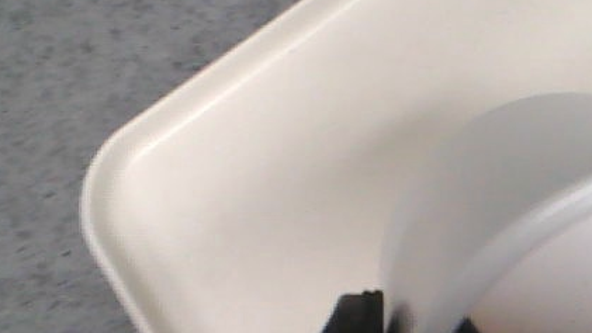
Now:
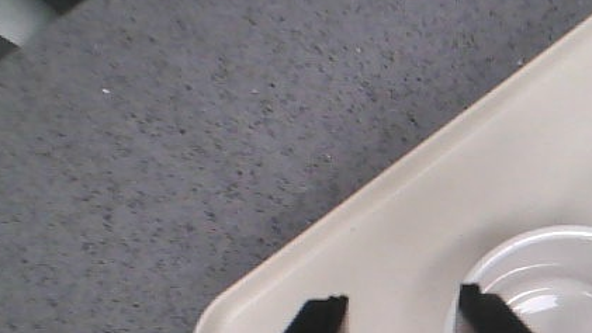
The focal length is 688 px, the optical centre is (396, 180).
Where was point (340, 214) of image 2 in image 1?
[277, 30]
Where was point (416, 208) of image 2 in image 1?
[375, 28]
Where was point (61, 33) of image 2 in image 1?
out of view
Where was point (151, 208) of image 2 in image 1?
[39, 23]
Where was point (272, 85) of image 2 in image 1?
out of view
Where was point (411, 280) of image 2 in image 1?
[365, 116]
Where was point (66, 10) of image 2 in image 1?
out of view
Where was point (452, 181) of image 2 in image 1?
out of view
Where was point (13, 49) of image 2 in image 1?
out of view
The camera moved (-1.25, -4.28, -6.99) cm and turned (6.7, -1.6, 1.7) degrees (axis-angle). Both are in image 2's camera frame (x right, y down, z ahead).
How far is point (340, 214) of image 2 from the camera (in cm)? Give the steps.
In image 1: (277, 30)
Lens distortion: small
With the camera's turn undone = (277, 30) rotated by (-6.7, 1.6, -1.7) degrees = (296, 116)
Disparity in y = 116 - 214 = -98 px
Pixels from centre = 116 - 180 = -64 px
Depth = (focal length · move down - pixels from centre · move ahead) / disparity = (688 · (-4.28) - (-64) · (-6.99)) / (-98) = (-2944.64 - 447.36) / (-98) = -3392 / (-98) = 34.6 cm
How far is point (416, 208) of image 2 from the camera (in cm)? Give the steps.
In image 1: (375, 28)
Lens distortion: small
With the camera's turn undone = (375, 28) rotated by (-6.7, 1.6, -1.7) degrees = (391, 111)
Disparity in y = 111 - 208 = -97 px
Pixels from centre = 111 - 180 = -69 px
Depth = (focal length · move down - pixels from centre · move ahead) / disparity = (688 · (-4.28) - (-69) · (-6.99)) / (-97) = (-2944.64 - 482.31) / (-97) = -3426.95 / (-97) = 35.3 cm
